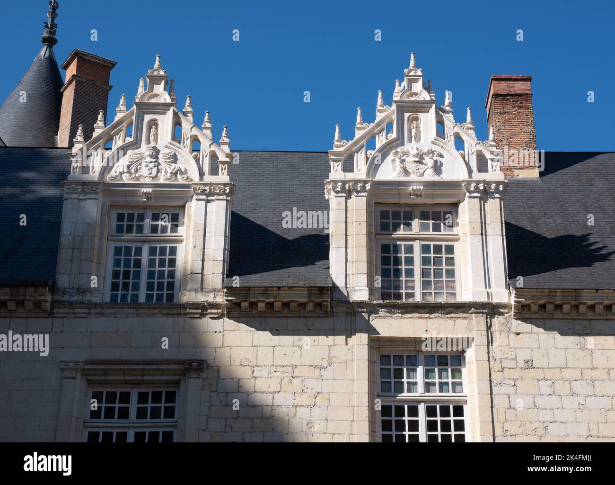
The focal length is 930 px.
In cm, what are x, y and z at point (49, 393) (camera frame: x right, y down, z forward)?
(-399, 234, 1447)

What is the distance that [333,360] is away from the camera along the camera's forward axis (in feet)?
47.9

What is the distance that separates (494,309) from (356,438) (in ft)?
10.2

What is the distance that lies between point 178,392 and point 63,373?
5.95 feet

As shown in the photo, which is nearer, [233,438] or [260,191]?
[233,438]

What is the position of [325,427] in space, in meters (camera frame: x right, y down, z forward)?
(0.27, 2.79, 14.05)

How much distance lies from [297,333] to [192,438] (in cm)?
232

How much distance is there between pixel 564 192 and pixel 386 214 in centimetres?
429

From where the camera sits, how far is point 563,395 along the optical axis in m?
14.4

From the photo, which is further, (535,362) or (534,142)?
(534,142)

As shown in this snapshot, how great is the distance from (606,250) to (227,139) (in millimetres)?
6891

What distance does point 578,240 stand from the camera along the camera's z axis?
16.6m

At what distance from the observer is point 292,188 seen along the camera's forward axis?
18172 mm

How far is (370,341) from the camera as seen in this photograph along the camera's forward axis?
14.8 metres

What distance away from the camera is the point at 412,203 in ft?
53.1

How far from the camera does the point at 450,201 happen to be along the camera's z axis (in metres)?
16.1

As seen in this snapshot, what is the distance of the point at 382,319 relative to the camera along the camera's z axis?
1490 cm

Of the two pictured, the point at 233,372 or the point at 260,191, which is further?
the point at 260,191

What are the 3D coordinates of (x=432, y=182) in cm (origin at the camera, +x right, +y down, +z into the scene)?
(213, -103, 1595)

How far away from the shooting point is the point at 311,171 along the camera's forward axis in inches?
741

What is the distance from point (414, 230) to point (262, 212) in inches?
119
